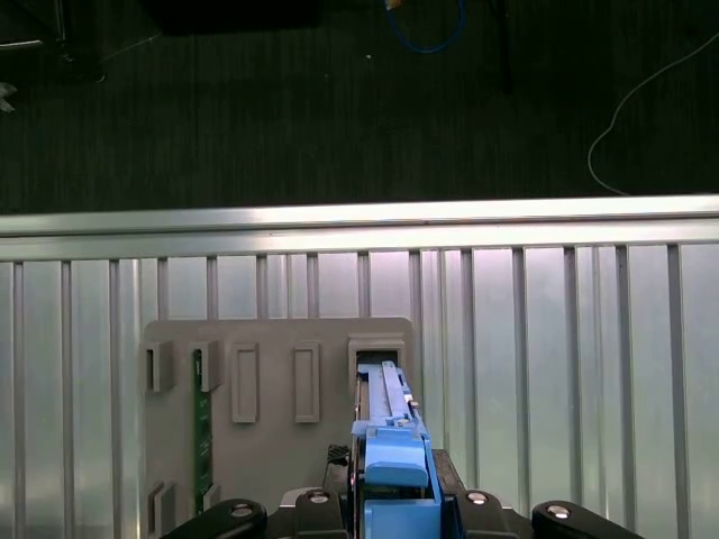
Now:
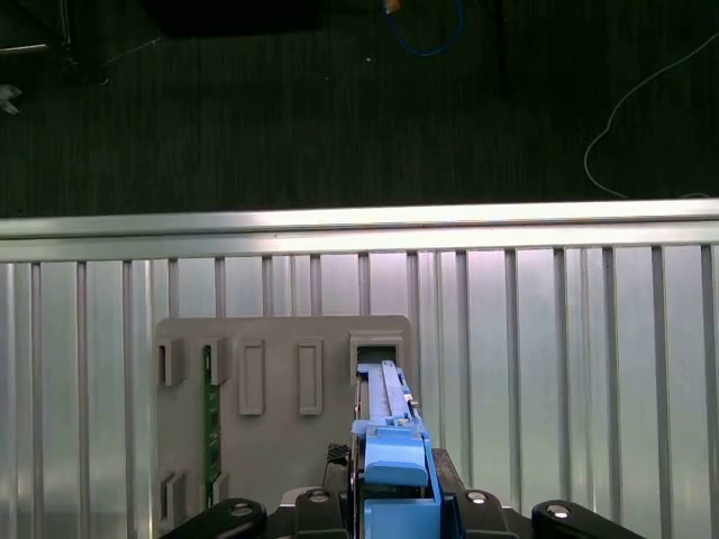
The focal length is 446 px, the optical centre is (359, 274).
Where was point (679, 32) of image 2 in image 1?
[684, 28]
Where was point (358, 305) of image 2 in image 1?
[358, 307]
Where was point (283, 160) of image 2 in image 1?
[282, 158]
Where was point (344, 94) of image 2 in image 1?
[343, 92]
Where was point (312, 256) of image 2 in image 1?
[309, 255]
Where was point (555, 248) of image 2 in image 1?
[565, 247]
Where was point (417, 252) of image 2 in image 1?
[420, 250]
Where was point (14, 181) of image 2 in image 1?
[8, 180]
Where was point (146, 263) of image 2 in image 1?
[134, 262]
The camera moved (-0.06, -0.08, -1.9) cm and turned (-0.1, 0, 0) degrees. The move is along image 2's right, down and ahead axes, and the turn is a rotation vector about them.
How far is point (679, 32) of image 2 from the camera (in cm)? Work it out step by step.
Same point in image 1: (684, 28)
Lens distortion: small
Without the rotation = (684, 28) rotated by (0.1, 0, 0) degrees = (684, 27)
Parallax in x = 684 - 679 = 5 px, too small to triangulate
Estimated depth: about 118.7 cm
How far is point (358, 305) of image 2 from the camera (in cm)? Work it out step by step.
Same point in image 1: (358, 307)
Lens distortion: small
Without the rotation = (358, 307) rotated by (0.1, 0, 0) degrees = (358, 306)
Parallax in y = 306 - 305 = 1 px, too small to triangulate
Estimated depth: about 36.2 cm
